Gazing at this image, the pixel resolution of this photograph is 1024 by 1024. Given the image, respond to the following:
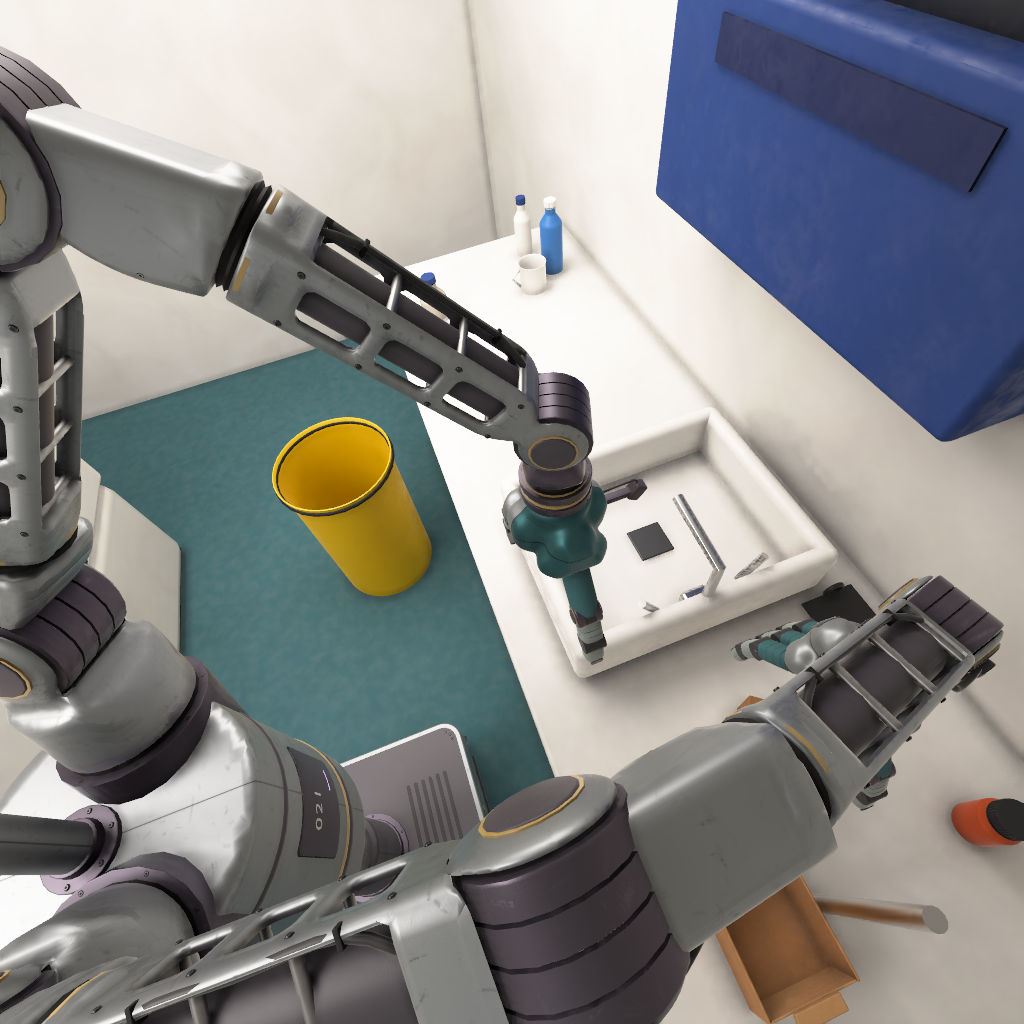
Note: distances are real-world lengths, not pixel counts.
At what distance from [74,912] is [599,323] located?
1701 millimetres

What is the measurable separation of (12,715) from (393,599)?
1.599 meters

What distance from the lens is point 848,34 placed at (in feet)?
2.107

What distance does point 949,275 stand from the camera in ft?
2.054

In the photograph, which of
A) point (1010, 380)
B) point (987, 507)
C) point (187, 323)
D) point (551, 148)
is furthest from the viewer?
point (187, 323)

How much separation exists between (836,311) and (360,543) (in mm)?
1527

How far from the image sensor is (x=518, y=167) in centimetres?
231.1

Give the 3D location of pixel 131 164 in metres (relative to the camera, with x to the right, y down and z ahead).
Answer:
(-0.227, -0.207, 0.314)

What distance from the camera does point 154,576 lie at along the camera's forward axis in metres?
2.115

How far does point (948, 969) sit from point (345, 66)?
3245 millimetres

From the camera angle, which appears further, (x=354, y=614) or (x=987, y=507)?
(x=354, y=614)

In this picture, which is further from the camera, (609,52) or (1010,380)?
(609,52)

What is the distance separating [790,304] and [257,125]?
2489 mm

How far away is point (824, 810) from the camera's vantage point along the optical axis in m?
0.310

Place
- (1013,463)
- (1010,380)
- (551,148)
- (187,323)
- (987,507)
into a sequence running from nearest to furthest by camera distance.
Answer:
1. (1010,380)
2. (1013,463)
3. (987,507)
4. (551,148)
5. (187,323)

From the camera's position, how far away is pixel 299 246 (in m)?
0.361

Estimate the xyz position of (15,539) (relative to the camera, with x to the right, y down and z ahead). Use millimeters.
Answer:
(-434, 24, 461)

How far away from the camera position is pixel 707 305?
1.340 meters

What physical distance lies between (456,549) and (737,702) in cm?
145.1

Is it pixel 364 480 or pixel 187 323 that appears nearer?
pixel 364 480

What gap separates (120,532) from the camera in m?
2.000

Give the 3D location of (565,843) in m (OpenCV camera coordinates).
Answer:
(0.027, 0.170, 0.271)

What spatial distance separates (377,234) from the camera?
9.186 ft
